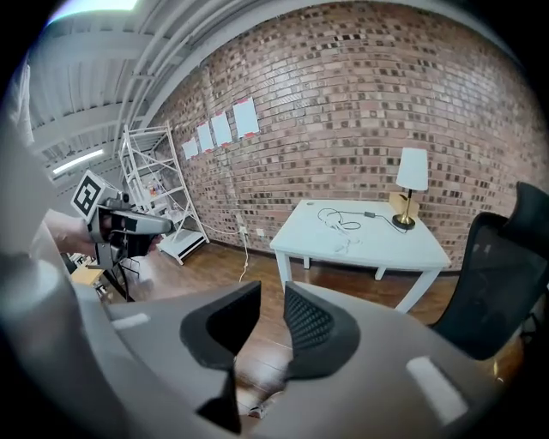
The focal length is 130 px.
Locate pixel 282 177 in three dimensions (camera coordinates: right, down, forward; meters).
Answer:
(0.077, -0.334, 1.031)

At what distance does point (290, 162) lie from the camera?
949 mm

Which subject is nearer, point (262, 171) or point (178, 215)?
point (262, 171)

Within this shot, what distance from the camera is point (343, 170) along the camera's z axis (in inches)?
31.87

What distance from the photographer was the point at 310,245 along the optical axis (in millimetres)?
534

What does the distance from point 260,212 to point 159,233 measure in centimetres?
112.5

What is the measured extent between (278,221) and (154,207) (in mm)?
2849

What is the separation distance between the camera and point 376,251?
16.50 inches

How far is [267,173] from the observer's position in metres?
1.08

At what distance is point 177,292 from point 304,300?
184.9 centimetres

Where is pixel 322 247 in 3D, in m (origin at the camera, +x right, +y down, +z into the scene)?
(0.206, 0.123, 0.510)

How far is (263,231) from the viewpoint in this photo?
1408 millimetres

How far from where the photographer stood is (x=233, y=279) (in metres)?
1.33

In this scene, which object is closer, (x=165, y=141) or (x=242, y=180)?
(x=242, y=180)

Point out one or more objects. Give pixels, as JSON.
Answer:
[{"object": "lamp", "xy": [413, 182]}]

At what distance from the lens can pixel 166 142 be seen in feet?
4.82

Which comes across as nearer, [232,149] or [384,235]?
[384,235]

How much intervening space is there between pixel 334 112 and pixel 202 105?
126.8 cm
